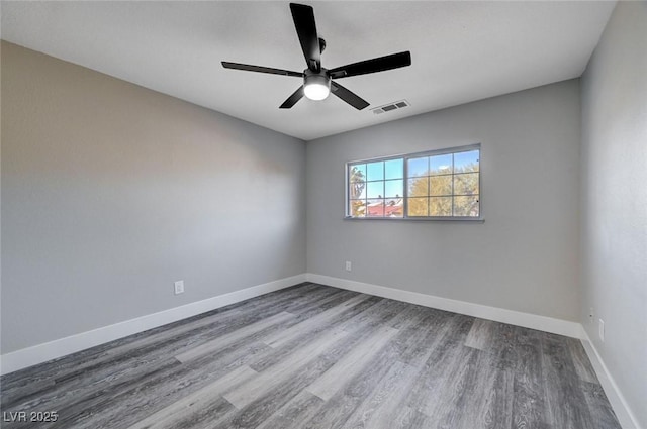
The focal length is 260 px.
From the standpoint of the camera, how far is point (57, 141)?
2.12 m

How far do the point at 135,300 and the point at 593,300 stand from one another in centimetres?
406

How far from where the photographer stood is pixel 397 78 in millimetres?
2416

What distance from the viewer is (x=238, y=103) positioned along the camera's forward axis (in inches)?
117

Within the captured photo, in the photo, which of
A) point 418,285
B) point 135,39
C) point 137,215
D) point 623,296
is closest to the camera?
point 623,296

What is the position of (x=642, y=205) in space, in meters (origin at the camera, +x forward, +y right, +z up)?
(1.29, 1.61, 0.05)

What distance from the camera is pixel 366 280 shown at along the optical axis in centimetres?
379

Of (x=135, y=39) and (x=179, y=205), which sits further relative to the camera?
(x=179, y=205)

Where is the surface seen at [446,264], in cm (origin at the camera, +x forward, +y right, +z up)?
(309, 149, -61)

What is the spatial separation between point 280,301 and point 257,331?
881 millimetres

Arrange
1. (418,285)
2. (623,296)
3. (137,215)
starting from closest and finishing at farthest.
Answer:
(623,296) → (137,215) → (418,285)

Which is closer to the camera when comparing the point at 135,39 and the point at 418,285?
the point at 135,39

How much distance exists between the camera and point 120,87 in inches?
96.2

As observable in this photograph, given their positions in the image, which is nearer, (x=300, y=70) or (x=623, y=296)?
(x=623, y=296)

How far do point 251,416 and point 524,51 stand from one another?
3.24m

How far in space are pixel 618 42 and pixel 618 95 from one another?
317mm

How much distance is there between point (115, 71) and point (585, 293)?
462cm

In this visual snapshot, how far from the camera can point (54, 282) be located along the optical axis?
2100mm

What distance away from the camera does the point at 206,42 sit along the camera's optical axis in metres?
1.94

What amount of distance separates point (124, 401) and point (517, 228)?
142 inches

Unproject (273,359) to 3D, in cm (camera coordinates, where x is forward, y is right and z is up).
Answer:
(207, -41, -118)

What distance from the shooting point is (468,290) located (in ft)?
9.67

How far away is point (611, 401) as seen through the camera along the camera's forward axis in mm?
1568
